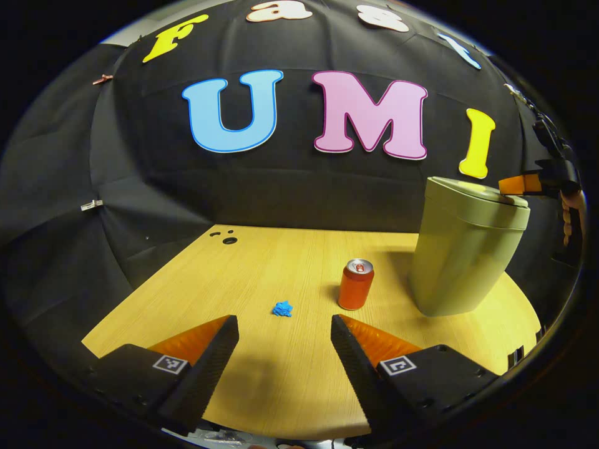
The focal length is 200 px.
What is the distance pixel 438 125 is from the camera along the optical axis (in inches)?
17.42

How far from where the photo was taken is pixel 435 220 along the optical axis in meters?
0.33

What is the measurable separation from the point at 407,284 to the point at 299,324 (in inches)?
11.79

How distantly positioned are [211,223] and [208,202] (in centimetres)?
13.8

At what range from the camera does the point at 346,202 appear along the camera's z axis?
2.183 ft

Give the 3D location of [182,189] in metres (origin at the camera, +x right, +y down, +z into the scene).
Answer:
(-0.466, -0.164, 0.704)

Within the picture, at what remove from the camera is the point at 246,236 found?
2.446ft

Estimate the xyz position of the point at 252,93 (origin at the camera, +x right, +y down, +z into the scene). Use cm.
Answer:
(-13.8, -46.0, 48.4)

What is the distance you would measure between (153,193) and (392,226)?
3.202 ft

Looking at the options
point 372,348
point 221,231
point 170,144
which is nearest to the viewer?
point 372,348

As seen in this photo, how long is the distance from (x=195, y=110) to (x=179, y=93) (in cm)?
12.6

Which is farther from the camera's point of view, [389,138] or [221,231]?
[221,231]

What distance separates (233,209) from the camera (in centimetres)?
75.2

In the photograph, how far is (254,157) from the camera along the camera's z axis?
61.4cm

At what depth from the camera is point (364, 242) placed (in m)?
0.69

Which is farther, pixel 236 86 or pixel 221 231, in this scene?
pixel 221 231

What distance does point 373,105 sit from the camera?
46.3 centimetres

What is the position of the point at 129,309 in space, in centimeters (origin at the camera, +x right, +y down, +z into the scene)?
(-41.4, 23.5, 31.6)

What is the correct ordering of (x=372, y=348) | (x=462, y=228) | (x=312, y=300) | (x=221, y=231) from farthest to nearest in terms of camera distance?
1. (x=221, y=231)
2. (x=312, y=300)
3. (x=462, y=228)
4. (x=372, y=348)

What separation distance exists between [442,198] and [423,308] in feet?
0.85

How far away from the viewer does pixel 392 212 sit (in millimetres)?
659

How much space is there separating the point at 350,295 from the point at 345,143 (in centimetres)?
46.8

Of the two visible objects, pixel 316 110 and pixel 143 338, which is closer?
pixel 143 338
